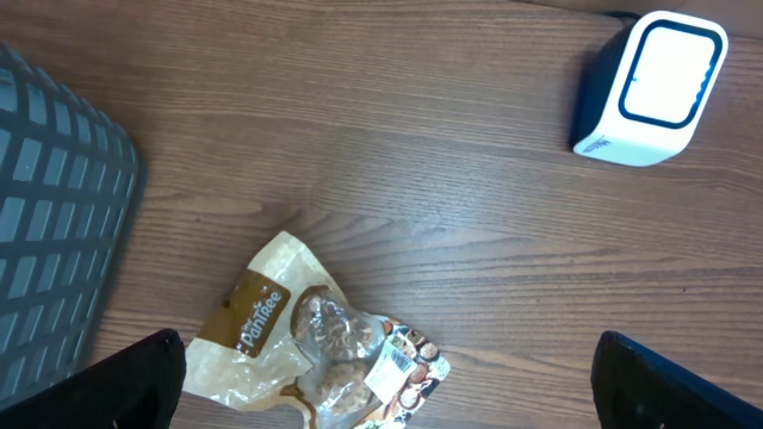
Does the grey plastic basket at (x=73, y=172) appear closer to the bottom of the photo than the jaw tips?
no
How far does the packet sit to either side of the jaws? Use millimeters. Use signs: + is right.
-88
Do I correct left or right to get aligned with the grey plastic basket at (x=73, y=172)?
left
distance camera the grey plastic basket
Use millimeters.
270
